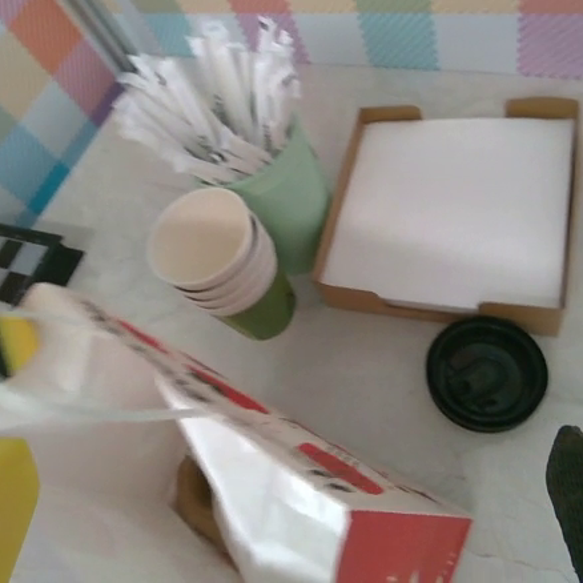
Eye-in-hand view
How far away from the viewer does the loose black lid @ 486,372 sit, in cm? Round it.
42

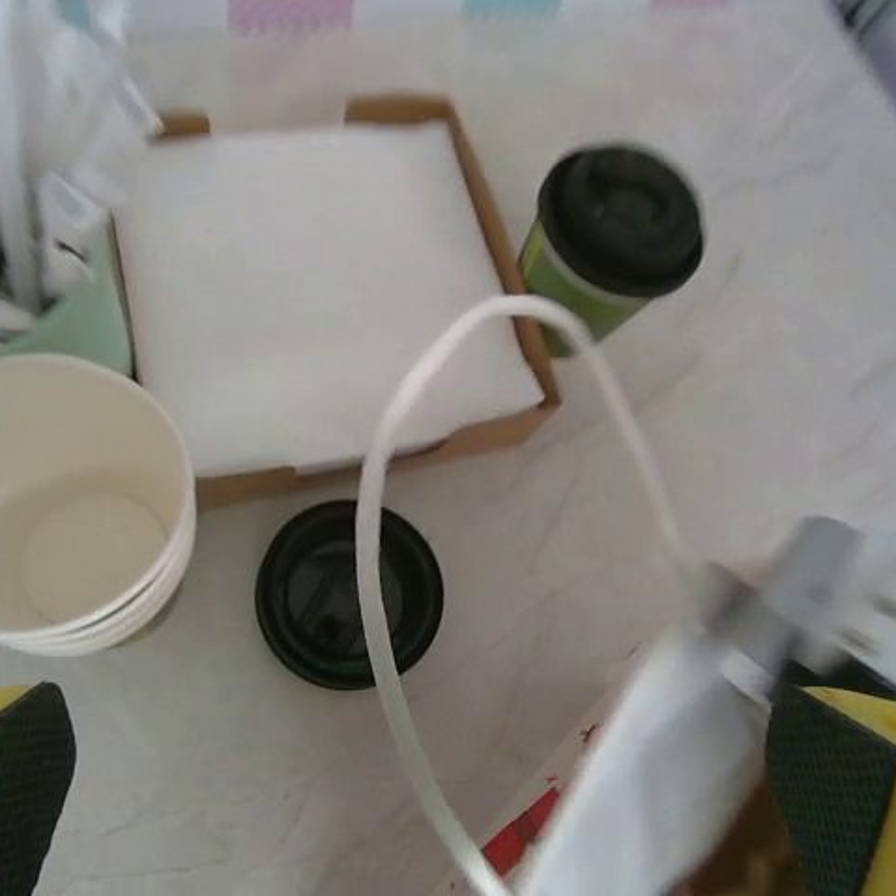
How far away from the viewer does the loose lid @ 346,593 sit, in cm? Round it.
36

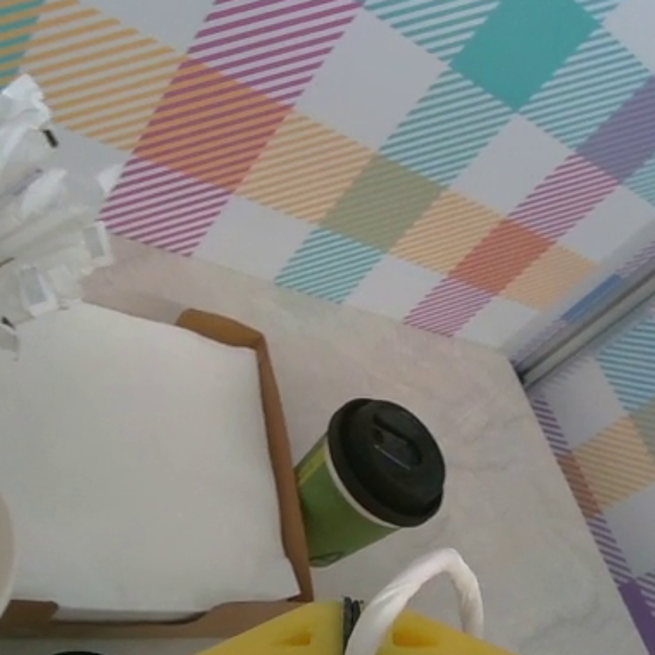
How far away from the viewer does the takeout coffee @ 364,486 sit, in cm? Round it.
39

